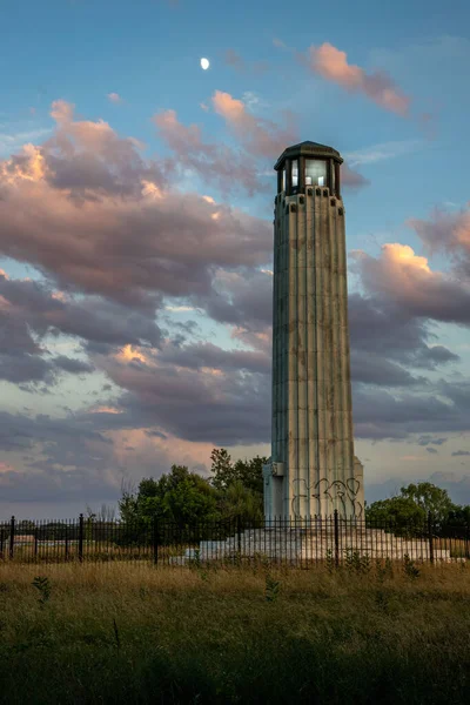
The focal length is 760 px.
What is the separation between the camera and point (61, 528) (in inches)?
1314

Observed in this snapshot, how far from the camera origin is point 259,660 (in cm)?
1043

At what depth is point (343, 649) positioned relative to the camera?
440 inches

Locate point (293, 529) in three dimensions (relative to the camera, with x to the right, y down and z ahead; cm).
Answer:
(220, 669, 2892)

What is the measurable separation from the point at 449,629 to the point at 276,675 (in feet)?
14.2

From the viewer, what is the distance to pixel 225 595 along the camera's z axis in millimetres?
18094

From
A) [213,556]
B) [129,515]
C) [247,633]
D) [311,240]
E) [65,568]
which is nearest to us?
[247,633]

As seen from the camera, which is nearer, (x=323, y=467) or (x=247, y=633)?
(x=247, y=633)

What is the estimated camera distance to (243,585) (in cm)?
1928

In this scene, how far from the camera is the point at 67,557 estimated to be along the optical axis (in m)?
30.1

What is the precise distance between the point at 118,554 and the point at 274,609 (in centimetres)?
1805

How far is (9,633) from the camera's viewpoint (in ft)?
44.6

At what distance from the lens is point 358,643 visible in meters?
11.6

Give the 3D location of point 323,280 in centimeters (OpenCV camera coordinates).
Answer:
(373, -304, 3219)

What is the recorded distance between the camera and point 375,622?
13734 millimetres

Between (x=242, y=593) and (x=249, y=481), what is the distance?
1729 inches

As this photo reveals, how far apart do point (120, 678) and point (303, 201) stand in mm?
25919

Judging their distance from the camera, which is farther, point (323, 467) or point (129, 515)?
point (129, 515)

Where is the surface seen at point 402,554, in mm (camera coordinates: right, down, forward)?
(6119, 7365, 27953)

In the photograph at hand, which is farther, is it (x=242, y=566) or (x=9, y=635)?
(x=242, y=566)

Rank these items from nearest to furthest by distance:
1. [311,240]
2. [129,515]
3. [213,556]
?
[213,556], [311,240], [129,515]

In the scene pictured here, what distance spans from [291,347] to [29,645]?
2047 centimetres

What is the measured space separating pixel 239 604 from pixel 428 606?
3.92 metres
